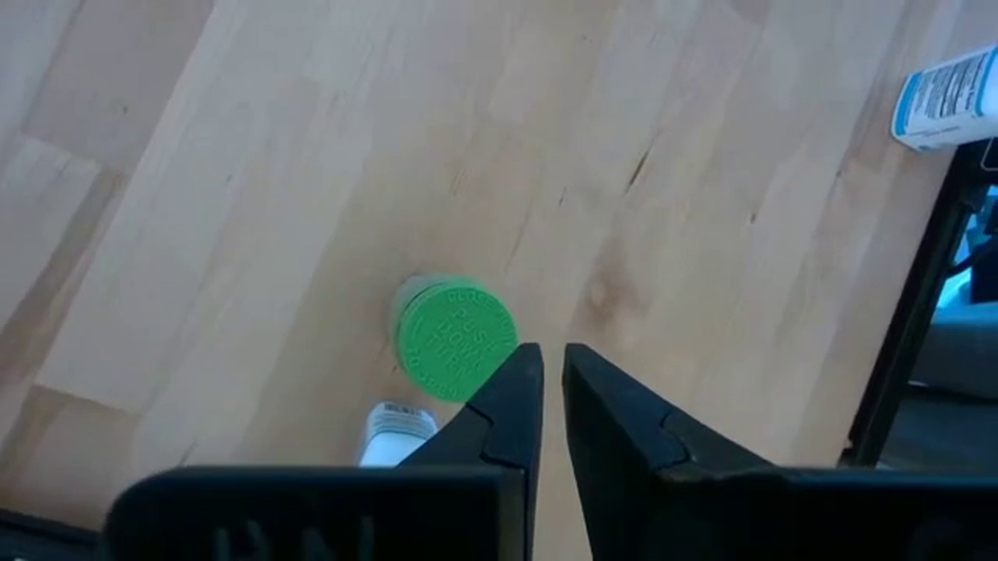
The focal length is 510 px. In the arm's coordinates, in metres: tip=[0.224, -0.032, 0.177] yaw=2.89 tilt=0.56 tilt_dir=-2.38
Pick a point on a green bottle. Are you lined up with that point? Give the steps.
Green bottle: pixel (452, 337)
Where the gripper would land: (462, 363)
Error right in the image ≈ -0.004 m
Error up in the image ≈ 0.009 m
Image right, in the arm's axes = (cos(yaw), sin(yaw)) = (cos(2.89), sin(2.89)) = (-0.969, 0.249)
Image up, in the arm's axes = (-sin(yaw), cos(yaw)) = (-0.249, -0.969)
Move = error right * image right + error up * image up = -0.004 * (-0.969, 0.249) + 0.009 * (-0.249, -0.969) = (0.002, -0.010) m
Goal = tip + move = (0.224, -0.032) + (0.002, -0.010) = (0.226, -0.042) m
Length of the move = sqrt(0.002^2 + (-0.010)^2) = 0.010 m
Lined up (within 0.02 m)? 0.010 < 0.02, so yes
